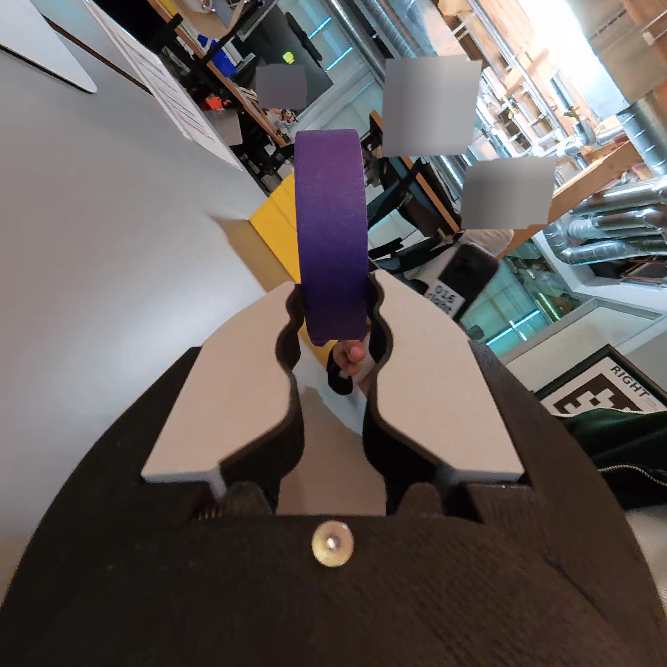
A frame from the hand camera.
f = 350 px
Is it point (552, 443) or point (27, 199) that's farther from the camera?
a. point (27, 199)
b. point (552, 443)
a
Point (233, 193): less than 110 centimeters from camera?
a. Yes
b. No
a
Camera-to-point (530, 345) range?
a. 188.8 centimeters
b. 384.1 centimeters
b
what is distance of point (573, 52) to the camera
a. 58.7 centimeters
b. 209.0 centimeters
c. 110.8 centimeters
d. 394.4 centimeters
b
Please give distance of point (552, 443) from point (530, 345).
a. 434.0 centimeters
b. 205.3 centimeters
c. 1939.0 centimeters
d. 917.3 centimeters
a
